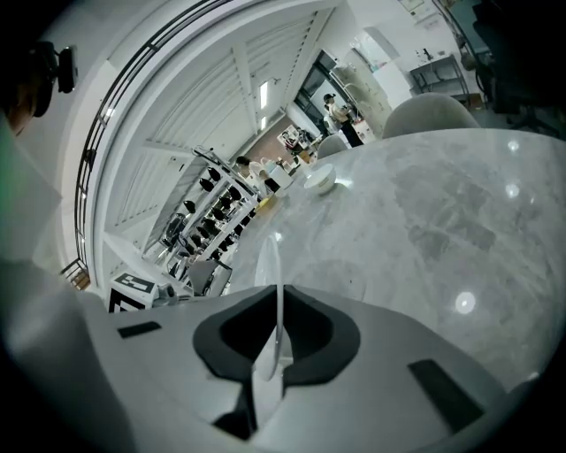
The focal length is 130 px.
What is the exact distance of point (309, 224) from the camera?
0.32m

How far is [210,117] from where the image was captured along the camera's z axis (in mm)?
2244

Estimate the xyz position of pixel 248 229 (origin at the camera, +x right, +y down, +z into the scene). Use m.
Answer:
(-0.207, 0.055, 0.789)

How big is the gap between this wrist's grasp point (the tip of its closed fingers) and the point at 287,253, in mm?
206

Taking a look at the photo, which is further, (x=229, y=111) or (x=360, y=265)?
(x=229, y=111)

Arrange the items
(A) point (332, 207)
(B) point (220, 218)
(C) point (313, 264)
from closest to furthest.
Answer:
(C) point (313, 264) < (A) point (332, 207) < (B) point (220, 218)

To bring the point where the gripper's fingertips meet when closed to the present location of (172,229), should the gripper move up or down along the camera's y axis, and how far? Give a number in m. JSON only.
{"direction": "down", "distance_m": 0.069}

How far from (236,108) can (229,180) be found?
2.84 m

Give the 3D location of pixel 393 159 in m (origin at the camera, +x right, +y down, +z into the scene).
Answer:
(0.246, -0.135, 0.231)

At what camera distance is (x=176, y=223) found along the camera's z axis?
1542mm

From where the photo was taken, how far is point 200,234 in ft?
7.19

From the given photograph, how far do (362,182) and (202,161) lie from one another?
1.82 metres

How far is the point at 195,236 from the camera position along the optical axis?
215.8cm

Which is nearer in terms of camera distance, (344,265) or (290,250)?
(344,265)

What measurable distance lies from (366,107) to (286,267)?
3414mm

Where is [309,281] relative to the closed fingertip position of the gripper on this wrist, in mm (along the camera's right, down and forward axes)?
(52, 47, 98)

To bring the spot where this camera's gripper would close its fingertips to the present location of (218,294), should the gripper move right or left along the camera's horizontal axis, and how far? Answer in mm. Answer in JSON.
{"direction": "left", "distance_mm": 686}

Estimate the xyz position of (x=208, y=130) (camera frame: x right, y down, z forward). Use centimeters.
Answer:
(-177.3, -215.5, 259.5)

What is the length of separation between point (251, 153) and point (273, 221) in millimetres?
4849

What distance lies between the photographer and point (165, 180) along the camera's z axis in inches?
101.45

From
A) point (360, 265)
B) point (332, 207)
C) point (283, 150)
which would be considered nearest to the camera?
point (360, 265)

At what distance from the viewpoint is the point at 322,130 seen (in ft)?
13.46

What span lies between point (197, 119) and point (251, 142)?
104.63 inches

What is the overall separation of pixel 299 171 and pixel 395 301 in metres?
0.84

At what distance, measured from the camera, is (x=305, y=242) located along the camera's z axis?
287 millimetres

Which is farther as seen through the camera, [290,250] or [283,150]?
[283,150]

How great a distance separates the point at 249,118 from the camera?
367.4cm
